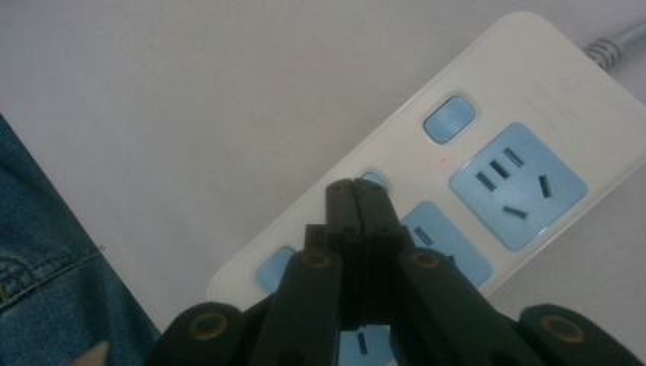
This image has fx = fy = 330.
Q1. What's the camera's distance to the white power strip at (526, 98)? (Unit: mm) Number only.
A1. 117

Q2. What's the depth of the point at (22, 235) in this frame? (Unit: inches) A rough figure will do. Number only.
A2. 8

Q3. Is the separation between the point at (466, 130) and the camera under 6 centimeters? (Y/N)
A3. N

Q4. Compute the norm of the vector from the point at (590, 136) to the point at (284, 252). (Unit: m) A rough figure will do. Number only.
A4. 0.12

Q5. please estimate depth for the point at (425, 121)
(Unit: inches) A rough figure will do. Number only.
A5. 5

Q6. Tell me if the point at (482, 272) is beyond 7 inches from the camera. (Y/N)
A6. N

